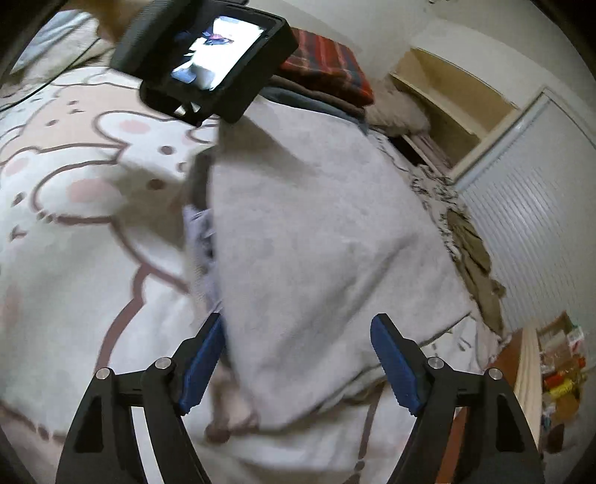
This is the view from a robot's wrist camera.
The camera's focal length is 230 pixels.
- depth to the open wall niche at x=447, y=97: 996 mm
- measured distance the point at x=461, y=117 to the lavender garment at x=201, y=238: 1534 mm
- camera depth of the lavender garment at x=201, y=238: 164 mm
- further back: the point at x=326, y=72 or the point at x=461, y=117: The point at x=461, y=117
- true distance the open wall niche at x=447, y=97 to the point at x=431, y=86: 172 mm
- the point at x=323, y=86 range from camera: 378 mm
